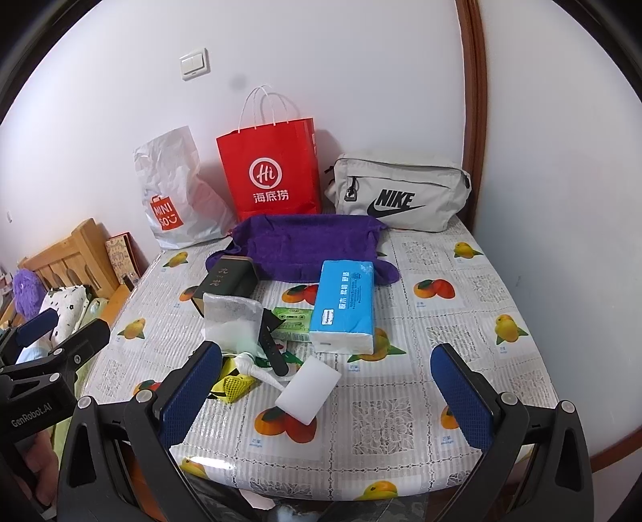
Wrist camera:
- The white sponge block at <304, 396> or the blue tissue pack: which is more compact in the real world?
= white sponge block
- Up or down: where is the white sponge block at <304, 396> in the image relative to the purple towel at <288, 249>?
= down
- To put the green packet at the purple towel at <288, 249>, which way in the frame must it move? Answer with up or down.
= up
- Camera-relative depth: does the green packet move closer or farther to get to the purple towel at <288, 249>?
= farther
- Does the white sponge block at <304, 396> have to move farther from or closer to the camera to get to the purple towel at <288, 249>?
= farther
